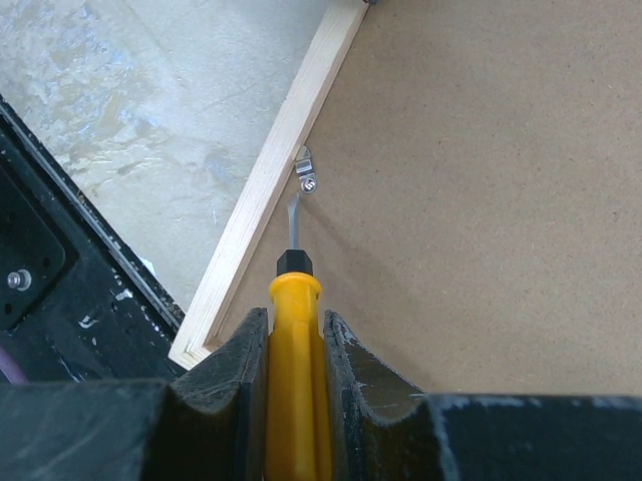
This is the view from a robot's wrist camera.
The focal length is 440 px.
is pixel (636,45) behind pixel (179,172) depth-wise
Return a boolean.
false
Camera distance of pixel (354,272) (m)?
0.202m or so.
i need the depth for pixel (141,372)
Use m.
0.243m from the camera.
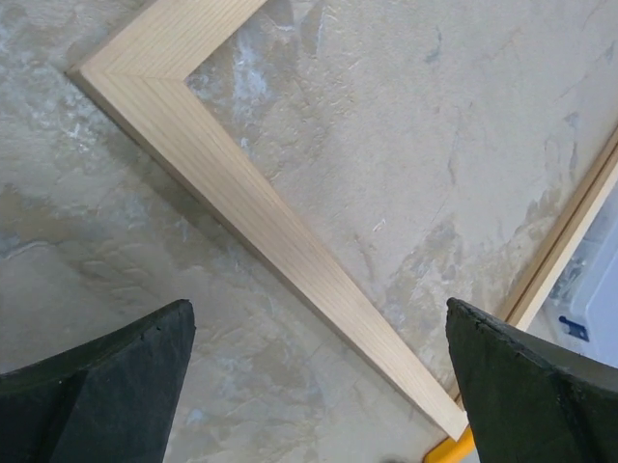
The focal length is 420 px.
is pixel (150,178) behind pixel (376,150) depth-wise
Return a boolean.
false
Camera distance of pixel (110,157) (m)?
0.138m or so.
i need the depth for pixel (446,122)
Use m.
0.234m from the camera.
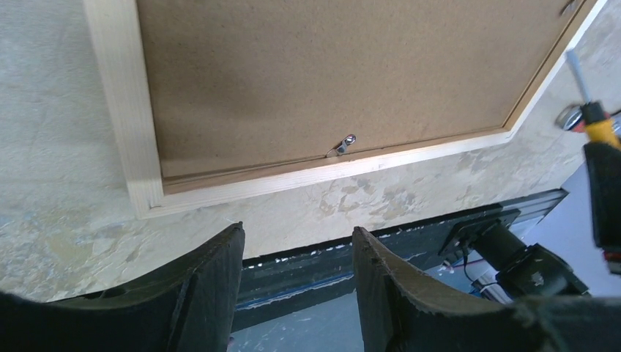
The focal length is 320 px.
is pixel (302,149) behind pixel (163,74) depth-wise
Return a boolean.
true
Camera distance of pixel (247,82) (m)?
0.150m or so.
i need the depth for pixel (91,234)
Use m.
0.175m from the camera.
